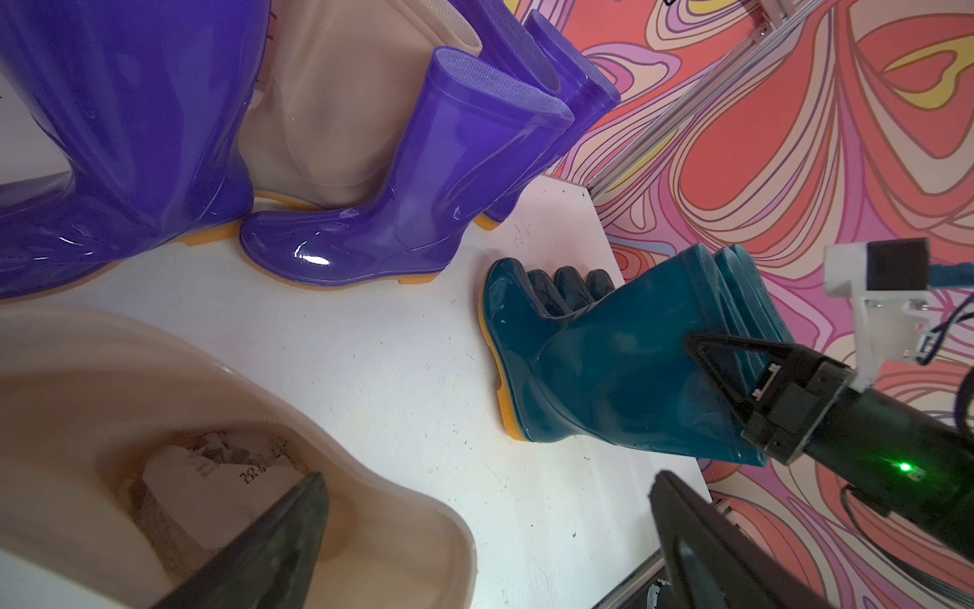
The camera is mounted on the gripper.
> remaining end effector advance to the dark teal rubber boot at [605, 369] (inches)? Leave out the unit.
9.0
> Where is the dark teal rubber boot at [605, 369] left-right relative to the gripper fingers, and how far (inches)?
right: 4.9
